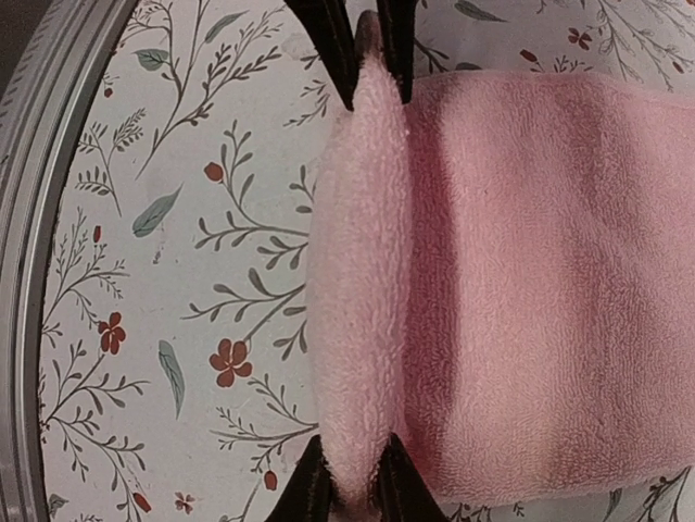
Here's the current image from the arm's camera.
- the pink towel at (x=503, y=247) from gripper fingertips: 7.5 cm.
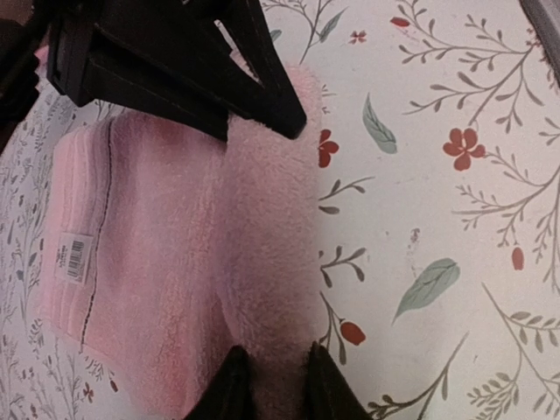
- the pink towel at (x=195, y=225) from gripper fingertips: 6.5 cm.
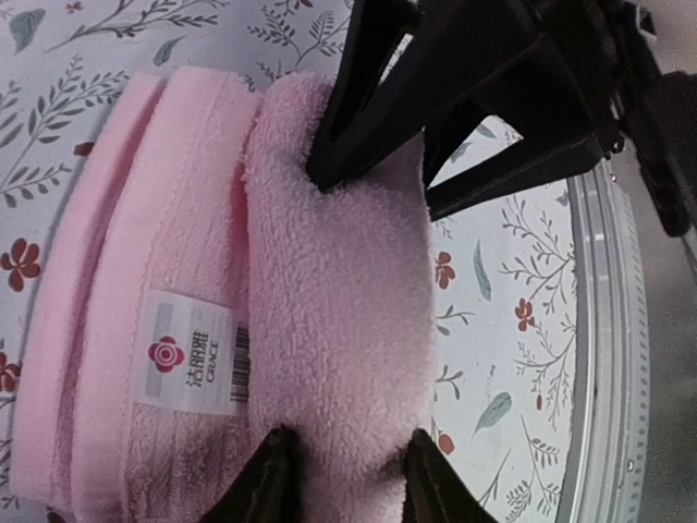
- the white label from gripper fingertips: 5.0 cm.
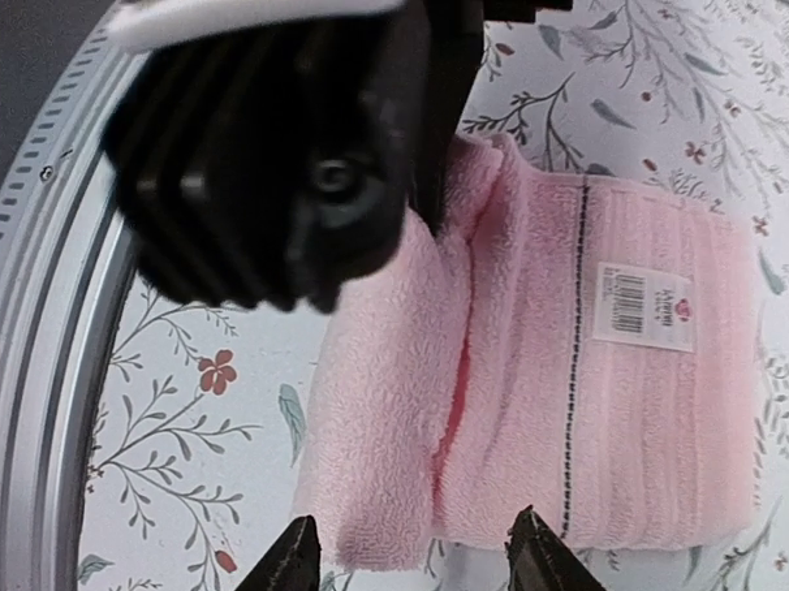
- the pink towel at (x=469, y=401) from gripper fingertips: 6.0 cm.
